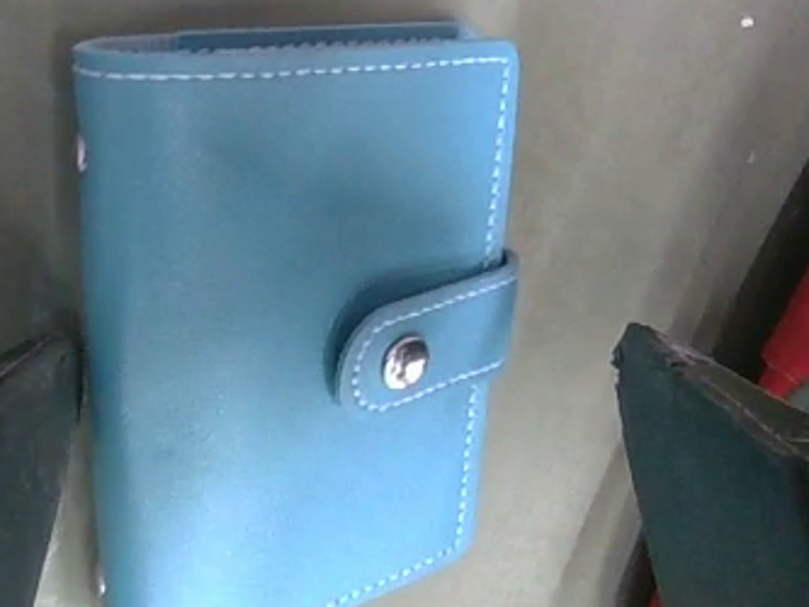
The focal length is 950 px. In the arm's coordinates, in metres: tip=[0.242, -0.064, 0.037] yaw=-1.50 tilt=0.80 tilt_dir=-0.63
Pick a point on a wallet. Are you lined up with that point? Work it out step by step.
Wallet: at (287, 353)
Spot straight below the gripper: (337, 351)
Gap right in the picture ≈ -0.007 m
Gap up in the picture ≈ 0.000 m
Picture right, in the arm's axes = (cos(yaw), sin(yaw)) = (cos(-1.50), sin(-1.50)) = (0.071, -0.997)
Picture up, in the arm's axes = (-sin(yaw), cos(yaw)) = (0.997, 0.071)
Move = gap right * picture right + gap up * picture up = -0.007 * (0.071, -0.997) + 0.000 * (0.997, 0.071) = (0.000, 0.007) m
Goal = tip + move = (0.242, -0.064) + (0.000, 0.007) = (0.242, -0.057) m
Distance to move = sqrt(0.000^2 + 0.007^2) = 0.007 m
Lined up (within 0.02 m)? 0.007 < 0.02, so yes
